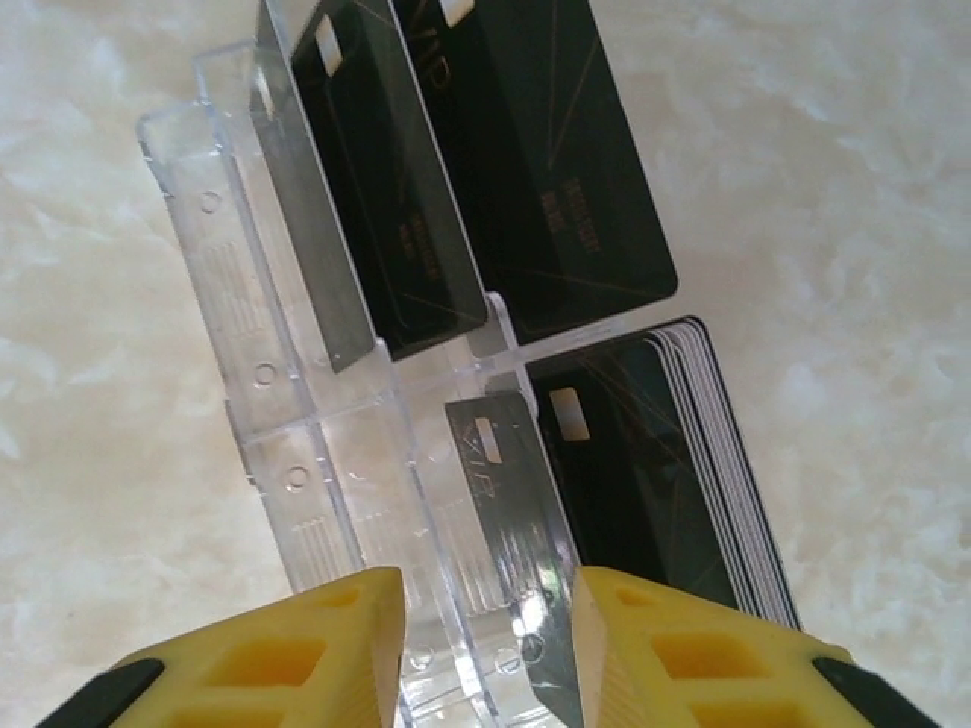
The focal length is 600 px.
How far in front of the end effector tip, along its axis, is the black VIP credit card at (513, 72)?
That'd be 64 mm.
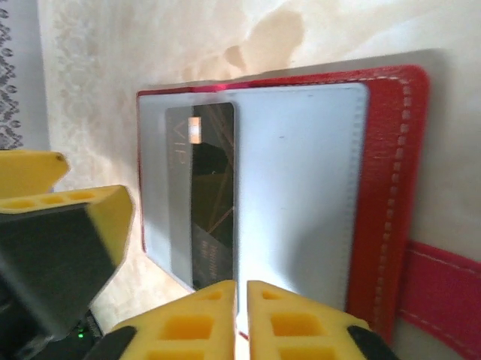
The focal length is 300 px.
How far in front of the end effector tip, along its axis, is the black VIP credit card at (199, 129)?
That'd be 60 mm.
